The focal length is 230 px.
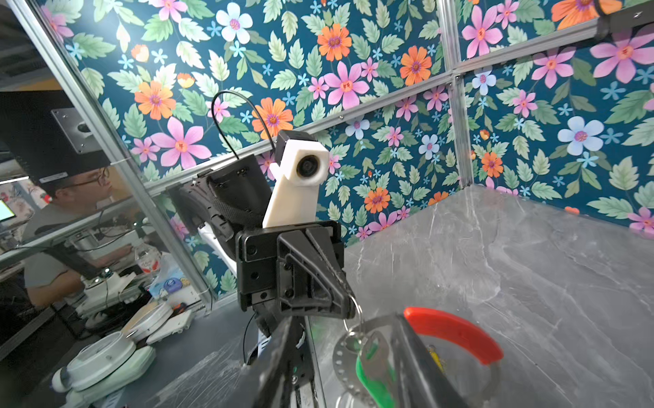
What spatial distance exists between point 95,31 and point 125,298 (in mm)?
961

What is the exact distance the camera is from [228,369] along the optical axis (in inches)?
20.01

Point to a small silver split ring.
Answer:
[357, 318]

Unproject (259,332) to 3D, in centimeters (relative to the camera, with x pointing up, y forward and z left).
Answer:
(-31.9, 57.3, 21.0)

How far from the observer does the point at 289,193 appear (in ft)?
0.660

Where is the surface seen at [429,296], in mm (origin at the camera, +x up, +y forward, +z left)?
(-209, 510, -191)

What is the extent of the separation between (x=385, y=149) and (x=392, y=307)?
0.502m

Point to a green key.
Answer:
[371,374]

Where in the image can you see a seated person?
(71, 211)

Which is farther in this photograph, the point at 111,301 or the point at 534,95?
the point at 111,301

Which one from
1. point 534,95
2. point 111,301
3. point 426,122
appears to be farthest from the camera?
point 111,301

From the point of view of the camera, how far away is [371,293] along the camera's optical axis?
576 mm

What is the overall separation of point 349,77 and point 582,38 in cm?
53.4

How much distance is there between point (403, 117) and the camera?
81.5 cm

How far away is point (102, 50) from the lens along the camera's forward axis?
1.788 ft

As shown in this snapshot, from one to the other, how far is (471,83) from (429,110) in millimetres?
147

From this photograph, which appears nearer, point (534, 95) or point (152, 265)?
point (534, 95)

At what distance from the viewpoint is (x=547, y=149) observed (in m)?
0.624

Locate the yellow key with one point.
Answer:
(435, 354)

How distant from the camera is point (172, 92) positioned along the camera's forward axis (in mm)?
602

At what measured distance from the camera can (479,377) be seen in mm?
356
